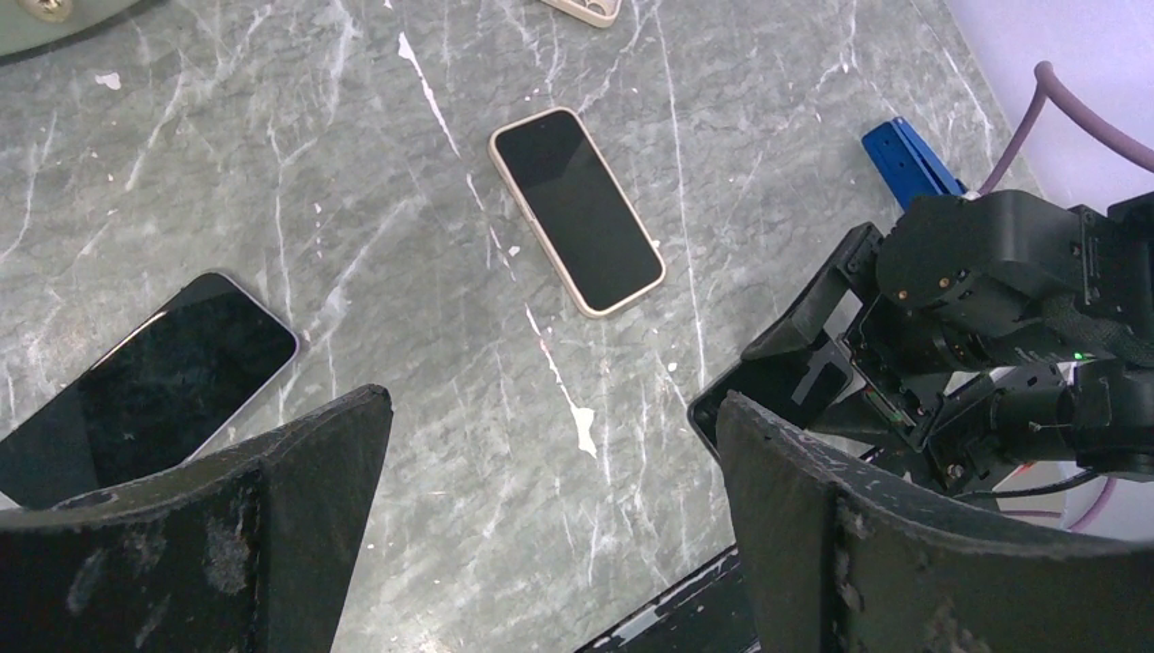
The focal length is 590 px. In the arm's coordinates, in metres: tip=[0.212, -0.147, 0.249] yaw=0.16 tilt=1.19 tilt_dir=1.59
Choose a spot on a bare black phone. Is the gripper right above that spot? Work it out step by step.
Bare black phone: pixel (150, 402)
Going straight down, the gripper lands at: (433, 454)
Gap right in the image ≈ -0.153 m
Gap up in the image ≈ 0.021 m
Image right, in the arm's axes = (cos(yaw), sin(yaw)) = (cos(0.16), sin(0.16)) = (0.987, 0.159)
Image up, in the arm's axes = (-sin(yaw), cos(yaw)) = (-0.159, 0.987)
Move = gap right × image right + gap up × image up = -0.153 × (0.987, 0.159) + 0.021 × (-0.159, 0.987) = (-0.154, -0.004) m
New position = tip + move = (0.212, -0.147) + (-0.154, -0.004) = (0.058, -0.151) m
Length of the move = √((-0.154)² + (-0.004)²) = 0.154 m
Lined up (within 0.02 m)? 0.154 ≥ 0.02, so no
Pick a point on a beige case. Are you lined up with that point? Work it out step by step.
Beige case: pixel (498, 162)
Going straight down, the gripper lands at: (433, 454)
Gap right in the image ≈ 0.027 m
Gap up in the image ≈ 0.200 m
Image right, in the arm's axes = (cos(yaw), sin(yaw)) = (cos(0.16), sin(0.16)) = (0.987, 0.159)
Image up, in the arm's axes = (-sin(yaw), cos(yaw)) = (-0.159, 0.987)
Move = gap right × image right + gap up × image up = 0.027 × (0.987, 0.159) + 0.200 × (-0.159, 0.987) = (-0.005, 0.202) m
New position = tip + move = (0.212, -0.147) + (-0.005, 0.202) = (0.207, 0.055) m
Length of the move = √((-0.005)² + 0.202²) = 0.202 m
Lined up (within 0.02 m)? 0.202 ≥ 0.02, so no
